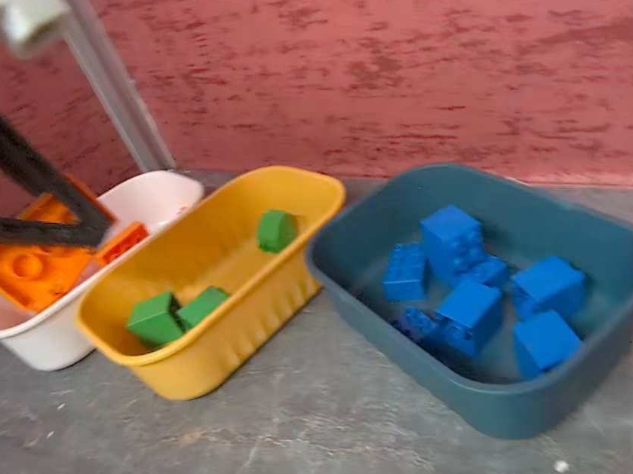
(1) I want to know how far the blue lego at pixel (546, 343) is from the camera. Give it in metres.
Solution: Approx. 0.326 metres.
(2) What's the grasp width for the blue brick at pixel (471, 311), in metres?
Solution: Approx. 0.052 metres.
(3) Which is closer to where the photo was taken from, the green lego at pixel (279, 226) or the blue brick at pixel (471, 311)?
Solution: The blue brick.
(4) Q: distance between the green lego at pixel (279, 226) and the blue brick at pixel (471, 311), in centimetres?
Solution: Approx. 25.0 centimetres.
